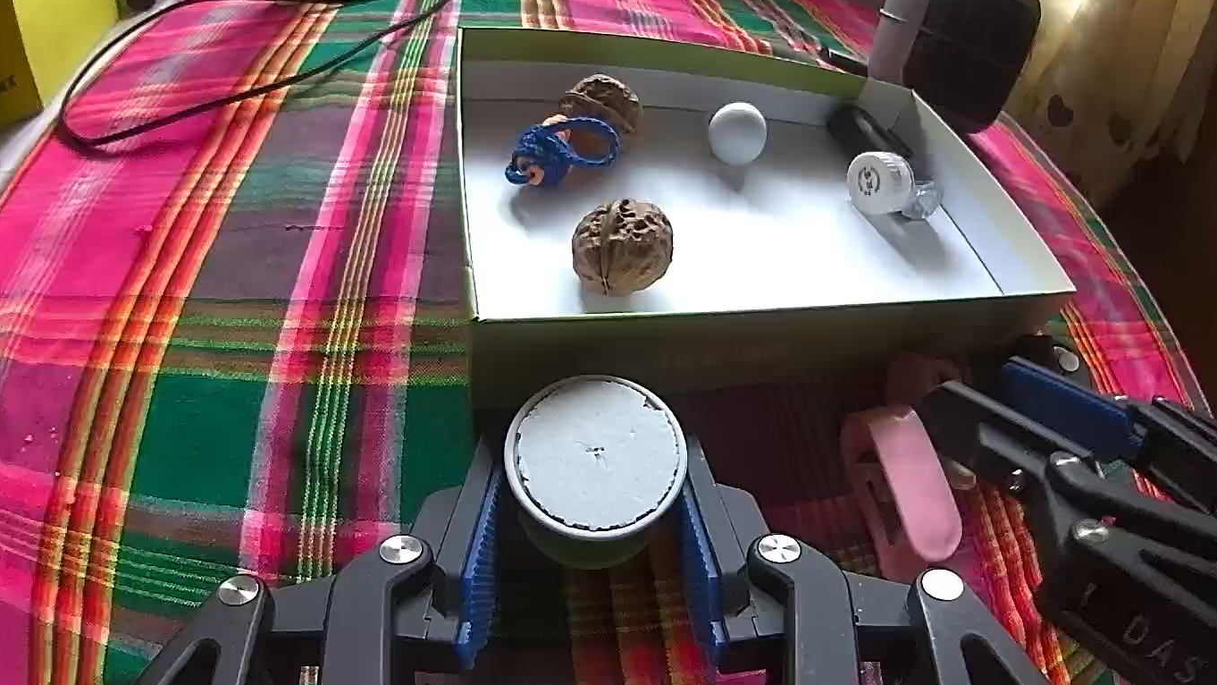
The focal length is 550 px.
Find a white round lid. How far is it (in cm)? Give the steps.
Position in the image: (594, 456)
Edges: (505, 457), (685, 457)
Size in the image = 685 - 505 = 180 px
Physical size ~ 3.3 cm
Distance = focal length * physical size / size in the image = 550 * 3.3 / 180 = 10.1 cm
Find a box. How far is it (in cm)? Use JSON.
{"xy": [783, 283], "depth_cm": 18.1}
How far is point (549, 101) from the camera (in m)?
0.226
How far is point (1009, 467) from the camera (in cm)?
9.6
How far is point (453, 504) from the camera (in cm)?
9.1
